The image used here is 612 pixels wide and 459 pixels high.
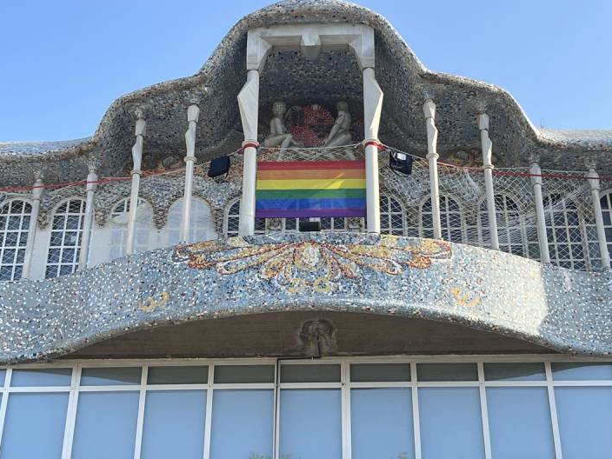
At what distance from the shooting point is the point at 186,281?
14.0 meters

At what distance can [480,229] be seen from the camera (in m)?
16.9

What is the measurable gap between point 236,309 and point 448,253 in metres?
3.21

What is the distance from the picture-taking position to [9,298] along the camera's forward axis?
15.5 meters

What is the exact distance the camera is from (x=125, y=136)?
17.2 meters

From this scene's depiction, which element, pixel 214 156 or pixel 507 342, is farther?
pixel 214 156

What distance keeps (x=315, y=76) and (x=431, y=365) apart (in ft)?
18.2

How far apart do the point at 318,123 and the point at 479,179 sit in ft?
10.2

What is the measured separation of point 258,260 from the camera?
13844mm

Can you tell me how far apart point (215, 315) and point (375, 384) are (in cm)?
298

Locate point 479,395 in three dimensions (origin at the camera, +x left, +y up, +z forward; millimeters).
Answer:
(-2680, -2572, 14793)

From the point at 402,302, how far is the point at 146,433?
455cm

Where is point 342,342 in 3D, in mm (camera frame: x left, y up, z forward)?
(-570, -1737, 14795)

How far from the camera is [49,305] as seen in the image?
1523 centimetres

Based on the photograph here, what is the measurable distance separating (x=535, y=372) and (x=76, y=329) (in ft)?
23.4

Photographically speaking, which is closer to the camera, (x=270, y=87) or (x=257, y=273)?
(x=257, y=273)

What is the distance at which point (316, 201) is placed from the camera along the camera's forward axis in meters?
15.1

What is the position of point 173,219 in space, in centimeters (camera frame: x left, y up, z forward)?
(239, 18, 1731)

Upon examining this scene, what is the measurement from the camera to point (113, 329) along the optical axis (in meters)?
14.1

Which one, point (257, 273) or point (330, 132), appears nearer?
point (257, 273)

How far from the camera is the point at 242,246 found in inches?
550
